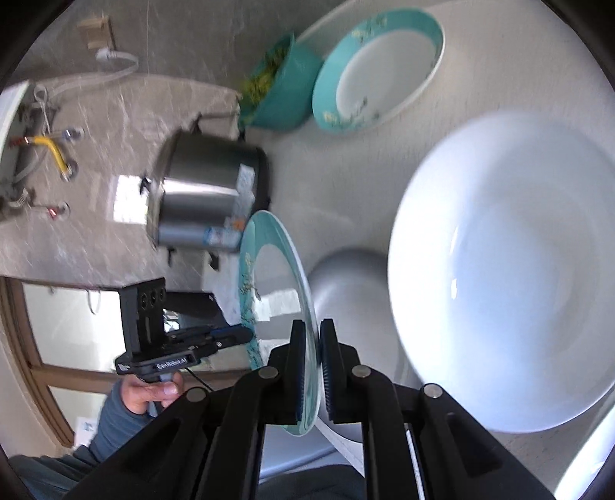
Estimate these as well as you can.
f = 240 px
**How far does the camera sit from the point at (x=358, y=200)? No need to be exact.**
24 centimeters

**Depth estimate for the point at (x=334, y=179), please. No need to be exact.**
27 centimeters

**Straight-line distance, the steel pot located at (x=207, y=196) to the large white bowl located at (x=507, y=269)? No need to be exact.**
38 centimeters

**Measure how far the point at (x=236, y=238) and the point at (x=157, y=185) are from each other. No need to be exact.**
17 centimeters

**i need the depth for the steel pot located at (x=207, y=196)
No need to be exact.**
34 centimeters

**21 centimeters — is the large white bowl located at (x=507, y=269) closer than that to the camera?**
yes

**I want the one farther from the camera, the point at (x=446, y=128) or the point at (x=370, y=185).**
the point at (x=370, y=185)

